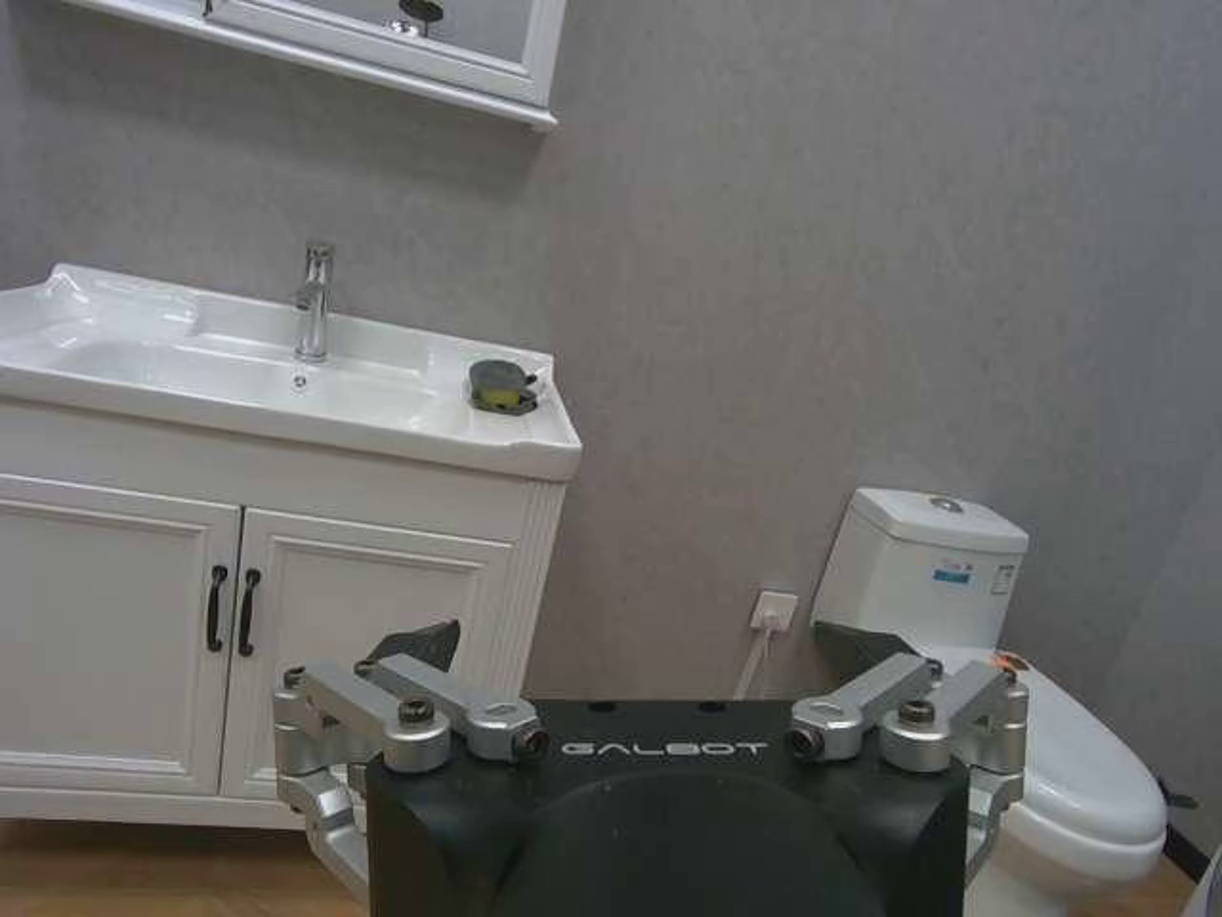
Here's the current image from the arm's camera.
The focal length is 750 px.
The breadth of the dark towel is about 3.8 inches.
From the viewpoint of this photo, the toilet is 58.1 inches away.
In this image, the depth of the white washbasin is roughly 44.3 inches.
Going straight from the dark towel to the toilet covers 42.9 inches.
